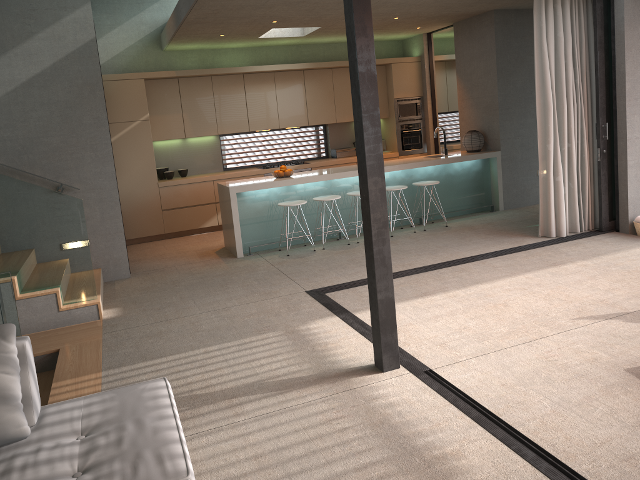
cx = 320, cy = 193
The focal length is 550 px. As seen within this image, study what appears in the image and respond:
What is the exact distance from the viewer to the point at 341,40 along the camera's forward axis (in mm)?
9644

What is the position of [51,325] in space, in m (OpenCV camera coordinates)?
(-2.40, 1.18, 4.94)

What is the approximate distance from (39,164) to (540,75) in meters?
5.68

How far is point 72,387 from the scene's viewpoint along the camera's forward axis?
12.2 ft

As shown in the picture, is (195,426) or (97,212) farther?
(97,212)

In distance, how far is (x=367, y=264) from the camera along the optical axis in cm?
351

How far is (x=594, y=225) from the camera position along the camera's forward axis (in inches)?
264

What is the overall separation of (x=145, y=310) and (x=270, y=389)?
7.30 feet

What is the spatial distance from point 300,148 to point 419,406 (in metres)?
7.35

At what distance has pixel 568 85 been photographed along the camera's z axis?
20.7ft

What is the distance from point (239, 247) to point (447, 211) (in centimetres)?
320

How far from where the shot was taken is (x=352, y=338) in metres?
4.10

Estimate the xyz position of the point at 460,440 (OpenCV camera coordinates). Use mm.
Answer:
(695, 1216, 2722)

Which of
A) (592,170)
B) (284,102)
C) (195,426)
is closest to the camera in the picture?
(195,426)

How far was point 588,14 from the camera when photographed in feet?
20.9

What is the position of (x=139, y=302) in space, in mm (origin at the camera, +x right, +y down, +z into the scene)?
(-1788, 1083, 5478)

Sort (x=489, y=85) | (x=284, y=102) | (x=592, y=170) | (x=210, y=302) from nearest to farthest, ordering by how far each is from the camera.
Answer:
1. (x=210, y=302)
2. (x=592, y=170)
3. (x=489, y=85)
4. (x=284, y=102)

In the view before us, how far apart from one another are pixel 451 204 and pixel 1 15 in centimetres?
617

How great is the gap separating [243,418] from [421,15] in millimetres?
6424

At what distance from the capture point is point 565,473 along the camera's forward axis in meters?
2.42

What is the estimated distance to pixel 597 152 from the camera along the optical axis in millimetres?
6532

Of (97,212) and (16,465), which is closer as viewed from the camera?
(16,465)

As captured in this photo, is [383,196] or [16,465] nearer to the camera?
[16,465]
